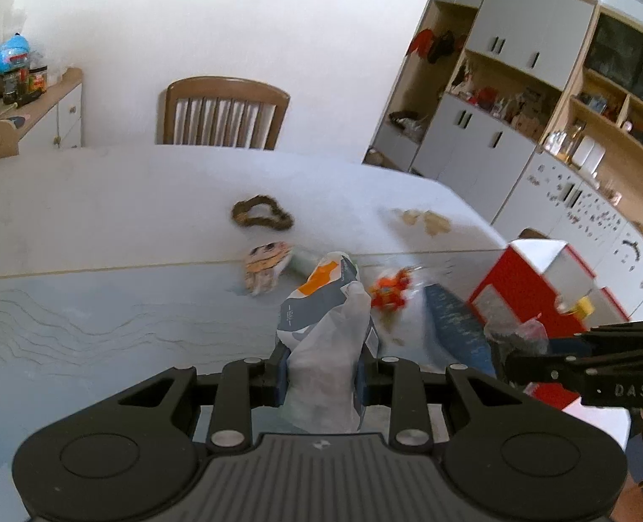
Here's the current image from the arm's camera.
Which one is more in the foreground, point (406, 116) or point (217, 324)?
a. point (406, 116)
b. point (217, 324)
b.

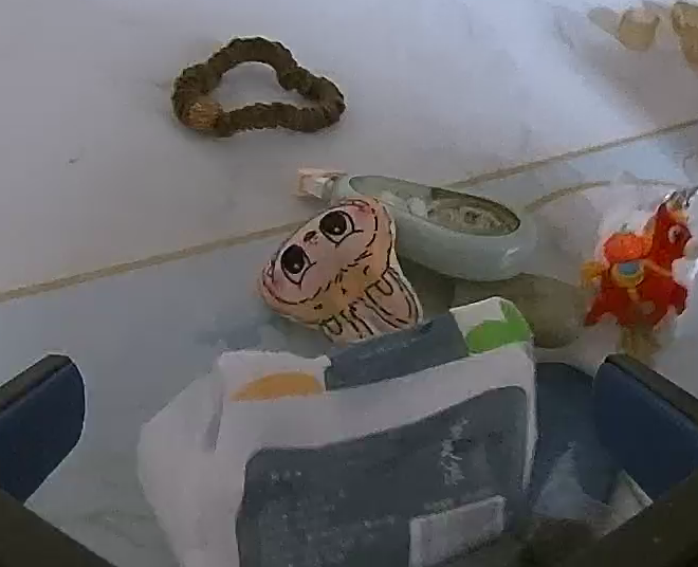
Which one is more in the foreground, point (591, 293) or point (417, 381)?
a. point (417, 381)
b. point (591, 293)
a.

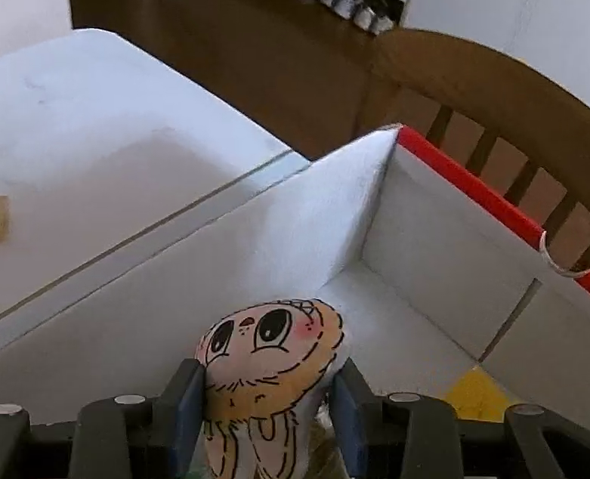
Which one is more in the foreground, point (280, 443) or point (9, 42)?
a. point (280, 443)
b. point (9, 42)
a.

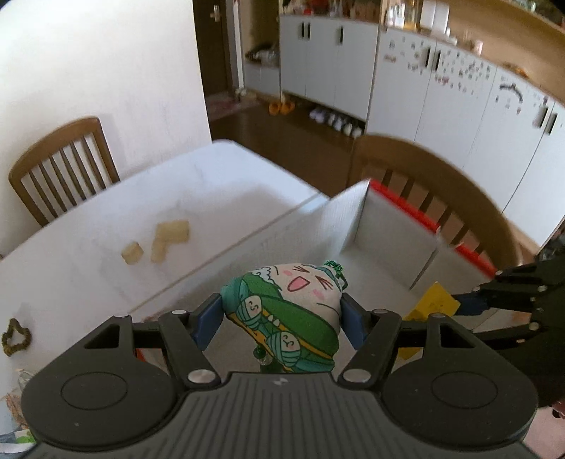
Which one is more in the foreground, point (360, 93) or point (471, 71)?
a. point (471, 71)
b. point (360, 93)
a.

